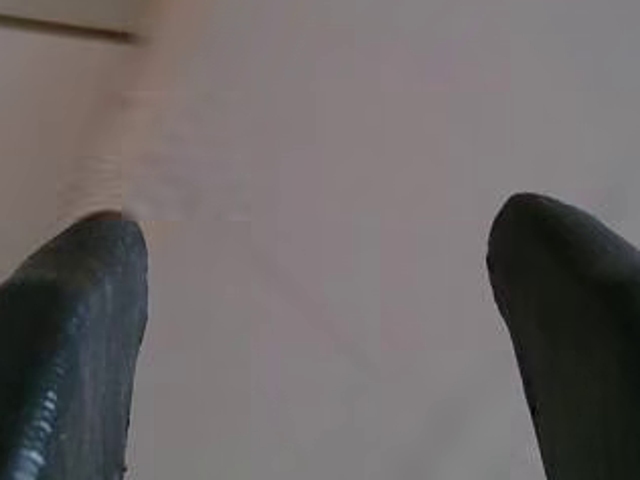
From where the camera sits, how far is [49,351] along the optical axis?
6.4cm

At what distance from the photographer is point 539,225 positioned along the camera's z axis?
0.094m

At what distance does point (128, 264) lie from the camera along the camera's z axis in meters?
0.087

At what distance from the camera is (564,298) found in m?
0.085

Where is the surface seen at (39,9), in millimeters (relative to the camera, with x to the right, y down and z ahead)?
(-120, -99, 336)

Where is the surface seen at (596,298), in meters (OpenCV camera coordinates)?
(0.025, 0.005, 0.078)

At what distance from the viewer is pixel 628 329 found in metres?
0.072

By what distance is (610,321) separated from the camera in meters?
0.075

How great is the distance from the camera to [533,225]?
0.095m

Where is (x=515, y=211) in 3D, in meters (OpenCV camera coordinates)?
(0.023, -0.003, 0.100)

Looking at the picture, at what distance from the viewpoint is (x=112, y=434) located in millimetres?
79

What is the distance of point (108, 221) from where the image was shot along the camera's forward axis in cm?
9.0
